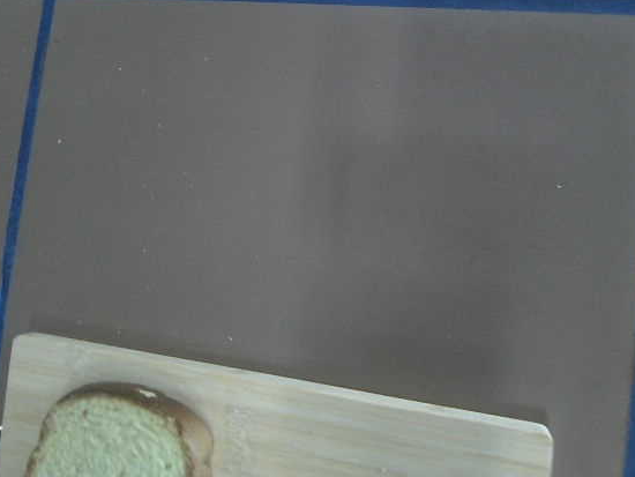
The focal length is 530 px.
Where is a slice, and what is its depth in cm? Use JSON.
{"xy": [109, 430], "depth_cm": 31.1}
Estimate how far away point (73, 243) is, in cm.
36.5
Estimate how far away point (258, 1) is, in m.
0.346
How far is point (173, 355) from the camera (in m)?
0.344
